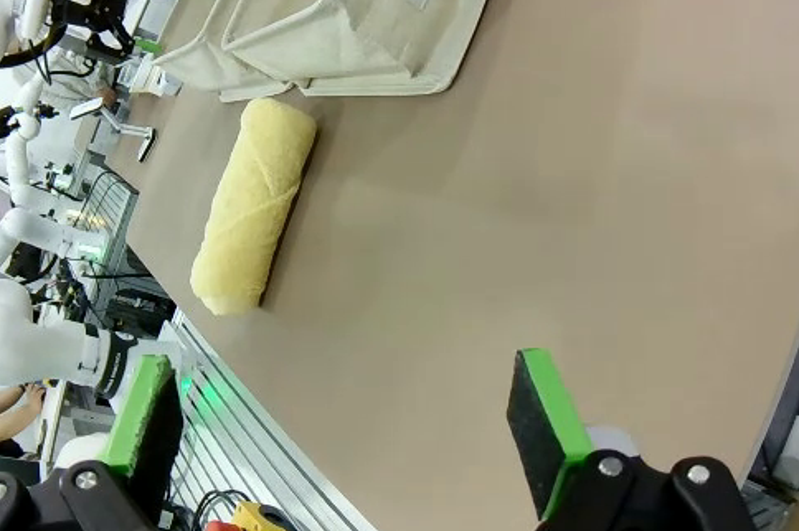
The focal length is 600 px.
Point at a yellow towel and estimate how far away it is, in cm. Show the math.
Pixel: (263, 173)
Edge pixels: (215, 314), (286, 104)
Apparent size = sqrt((286 - 215)^2 + (314 - 104)^2) = 222 px
Actual size ≈ 22.3 cm
Depth = focal length * actual size / apparent size = 600 * 22.3 / 222 = 60.3 cm
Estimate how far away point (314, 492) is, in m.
0.67
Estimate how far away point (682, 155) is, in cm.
29.4
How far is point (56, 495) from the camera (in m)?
0.10
